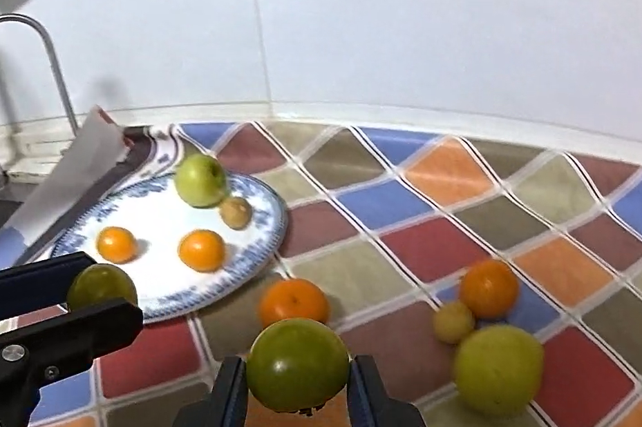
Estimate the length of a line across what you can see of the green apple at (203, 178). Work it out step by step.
Physical size ≈ 4.8 cm
Opposite edges: (183, 200), (219, 163)
Size in pixels = √((219 - 183)² + (200 - 163)²) = 52 px
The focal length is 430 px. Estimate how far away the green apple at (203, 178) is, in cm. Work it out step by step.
Depth = focal length · physical size / size in pixels = 430 · 4.8 / 52 = 39.7 cm
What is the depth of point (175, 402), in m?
0.236
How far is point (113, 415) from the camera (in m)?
0.229
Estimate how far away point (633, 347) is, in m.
0.219
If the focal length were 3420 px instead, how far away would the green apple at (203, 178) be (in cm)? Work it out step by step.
Depth = focal length · physical size / size in pixels = 3420 · 4.8 / 52 = 315.7 cm
